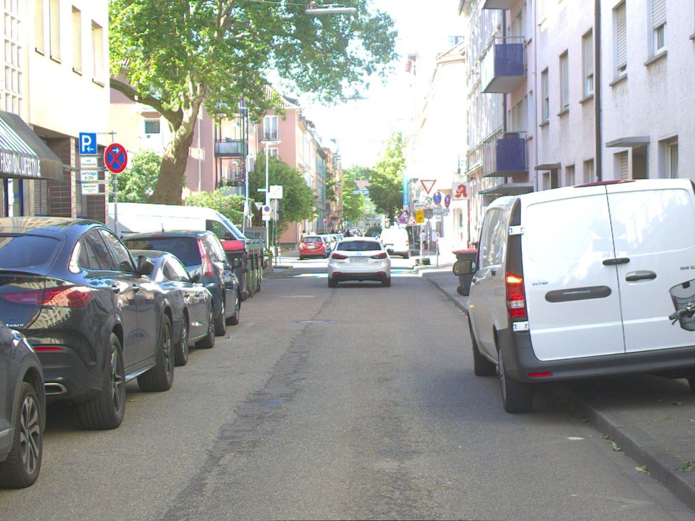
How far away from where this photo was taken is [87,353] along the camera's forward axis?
36.1 feet

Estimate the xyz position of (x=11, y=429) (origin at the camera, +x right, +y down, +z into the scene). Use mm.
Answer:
(-1910, 954, 8502)

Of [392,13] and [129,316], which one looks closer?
[129,316]

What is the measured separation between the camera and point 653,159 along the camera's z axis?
2617 cm

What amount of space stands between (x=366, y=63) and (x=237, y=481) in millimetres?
54083

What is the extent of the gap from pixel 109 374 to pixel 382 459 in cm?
231

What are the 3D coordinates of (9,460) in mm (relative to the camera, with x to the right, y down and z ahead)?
(-1924, 1135, 8519)

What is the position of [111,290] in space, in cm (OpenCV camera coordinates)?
(-181, 23, 1146)

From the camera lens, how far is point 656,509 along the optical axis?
27.5 feet

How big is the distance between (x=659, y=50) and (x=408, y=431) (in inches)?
593

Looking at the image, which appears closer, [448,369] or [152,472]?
[152,472]

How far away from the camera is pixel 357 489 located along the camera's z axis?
895cm

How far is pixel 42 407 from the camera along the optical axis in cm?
909

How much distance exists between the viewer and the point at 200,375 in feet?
53.3

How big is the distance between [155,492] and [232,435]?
2419 millimetres

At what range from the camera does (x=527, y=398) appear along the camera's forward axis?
12.6 metres

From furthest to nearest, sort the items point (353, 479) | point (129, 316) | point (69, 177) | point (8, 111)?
point (69, 177) > point (8, 111) > point (129, 316) > point (353, 479)

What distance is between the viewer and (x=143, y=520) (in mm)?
7923

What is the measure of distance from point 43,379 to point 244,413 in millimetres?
3471

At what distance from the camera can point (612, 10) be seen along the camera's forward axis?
29734 millimetres

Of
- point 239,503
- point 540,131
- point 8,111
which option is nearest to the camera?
point 239,503

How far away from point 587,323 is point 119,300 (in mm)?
3697

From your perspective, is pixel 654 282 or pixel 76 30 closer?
pixel 654 282
